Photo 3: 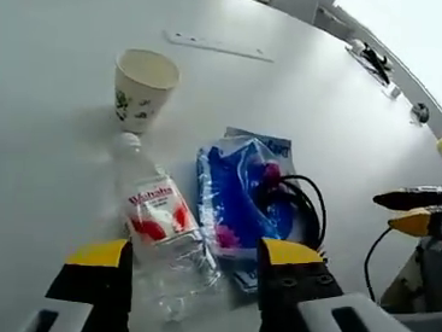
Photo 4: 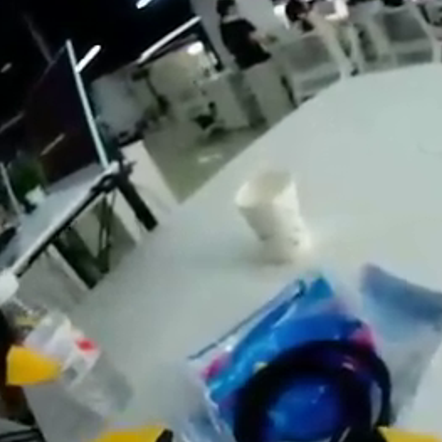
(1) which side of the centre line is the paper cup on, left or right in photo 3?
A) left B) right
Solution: A)
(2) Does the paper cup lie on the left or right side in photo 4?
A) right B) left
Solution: A)
